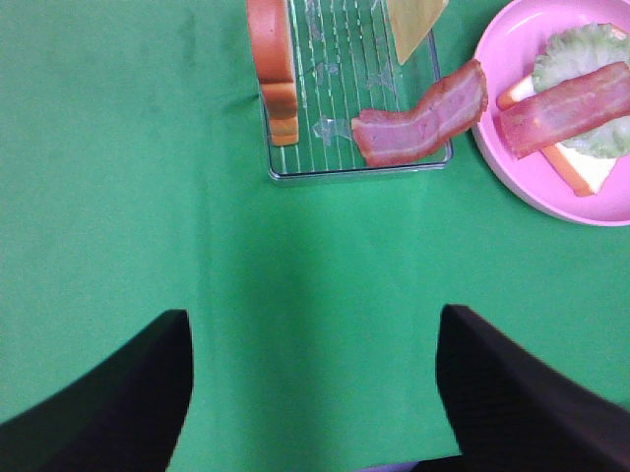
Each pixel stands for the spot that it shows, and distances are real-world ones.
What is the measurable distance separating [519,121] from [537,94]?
2.5 centimetres

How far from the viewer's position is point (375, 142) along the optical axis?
15.16 inches

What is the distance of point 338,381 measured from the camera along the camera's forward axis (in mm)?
354

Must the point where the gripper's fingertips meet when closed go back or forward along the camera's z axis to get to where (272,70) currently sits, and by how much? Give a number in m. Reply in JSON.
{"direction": "forward", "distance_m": 0.151}

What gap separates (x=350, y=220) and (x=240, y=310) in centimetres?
10.7

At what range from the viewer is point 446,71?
0.414 metres

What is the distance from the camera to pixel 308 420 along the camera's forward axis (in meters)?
0.346

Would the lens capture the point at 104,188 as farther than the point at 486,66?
No

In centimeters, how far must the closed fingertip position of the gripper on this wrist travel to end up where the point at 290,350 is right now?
24.1

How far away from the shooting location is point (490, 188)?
1.315 ft

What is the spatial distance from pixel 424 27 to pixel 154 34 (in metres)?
0.205

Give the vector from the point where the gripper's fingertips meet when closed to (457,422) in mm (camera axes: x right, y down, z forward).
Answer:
(32, 15, -12)

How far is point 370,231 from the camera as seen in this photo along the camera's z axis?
0.377m

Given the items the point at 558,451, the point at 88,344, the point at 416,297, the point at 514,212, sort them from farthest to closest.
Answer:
the point at 514,212 → the point at 416,297 → the point at 88,344 → the point at 558,451

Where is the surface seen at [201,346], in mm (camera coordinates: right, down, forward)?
(-78, 93, 342)

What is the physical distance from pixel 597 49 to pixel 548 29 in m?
0.044

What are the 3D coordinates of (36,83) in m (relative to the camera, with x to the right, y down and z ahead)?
(-0.200, -0.095, 0.356)

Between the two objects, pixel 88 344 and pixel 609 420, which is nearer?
pixel 609 420

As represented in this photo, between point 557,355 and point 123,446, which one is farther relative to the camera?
point 557,355

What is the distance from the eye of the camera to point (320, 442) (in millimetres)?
345

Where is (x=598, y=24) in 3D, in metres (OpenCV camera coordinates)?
(0.243, -0.163, 0.419)

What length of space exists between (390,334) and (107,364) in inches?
11.76

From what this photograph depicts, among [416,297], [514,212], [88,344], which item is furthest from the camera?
[514,212]

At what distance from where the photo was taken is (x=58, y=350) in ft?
1.071

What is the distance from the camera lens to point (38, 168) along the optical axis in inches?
13.58

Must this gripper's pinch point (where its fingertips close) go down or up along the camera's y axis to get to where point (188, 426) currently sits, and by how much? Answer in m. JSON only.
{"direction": "down", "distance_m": 0.112}

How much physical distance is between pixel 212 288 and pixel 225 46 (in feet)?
0.621
